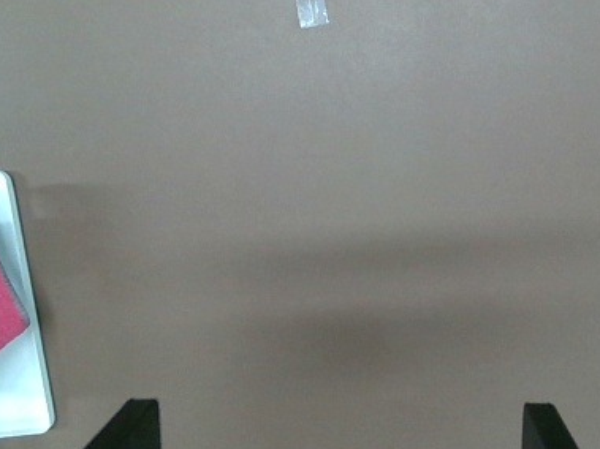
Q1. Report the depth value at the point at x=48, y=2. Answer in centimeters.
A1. 54.1

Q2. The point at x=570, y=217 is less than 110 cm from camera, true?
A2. Yep.

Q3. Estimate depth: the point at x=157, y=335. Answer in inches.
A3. 22.8

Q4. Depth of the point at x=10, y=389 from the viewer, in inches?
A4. 23.9

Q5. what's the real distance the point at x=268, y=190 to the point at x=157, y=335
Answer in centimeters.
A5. 16.7

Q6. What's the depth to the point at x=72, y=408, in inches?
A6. 23.8

